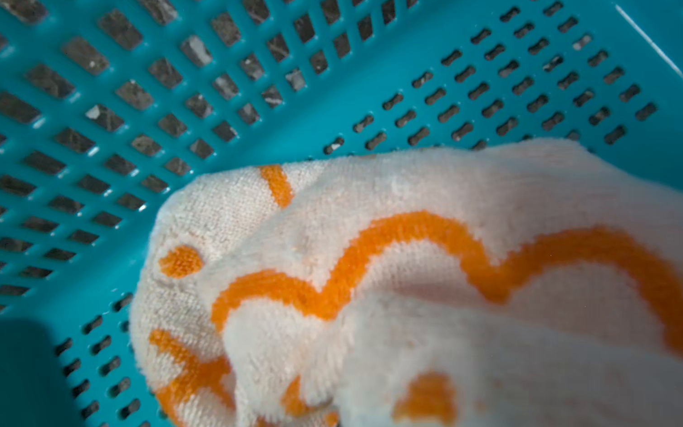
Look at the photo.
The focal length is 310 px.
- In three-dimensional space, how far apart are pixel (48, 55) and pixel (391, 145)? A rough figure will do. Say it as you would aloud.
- One hundred millimetres
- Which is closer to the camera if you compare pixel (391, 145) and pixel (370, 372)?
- Pixel (370, 372)
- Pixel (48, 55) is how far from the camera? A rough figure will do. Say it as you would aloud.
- Seventy-eight millimetres
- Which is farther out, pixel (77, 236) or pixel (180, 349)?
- Pixel (77, 236)
